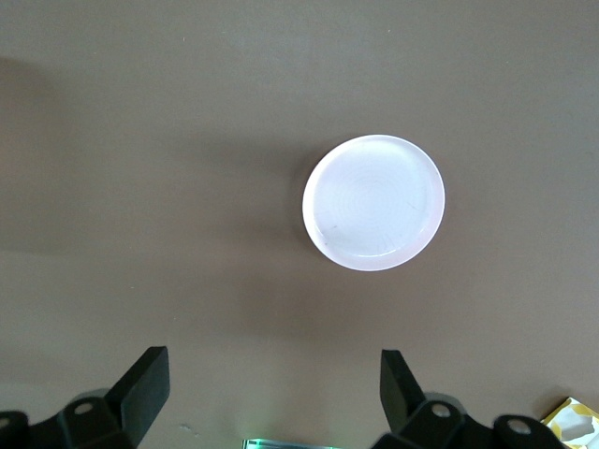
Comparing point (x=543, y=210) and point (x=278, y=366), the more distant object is point (x=278, y=366).
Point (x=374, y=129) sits 45.6cm from the camera.
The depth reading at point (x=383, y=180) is 47.3cm.
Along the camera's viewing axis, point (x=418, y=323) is 55.3cm out.
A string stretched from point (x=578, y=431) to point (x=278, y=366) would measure 51.5cm.
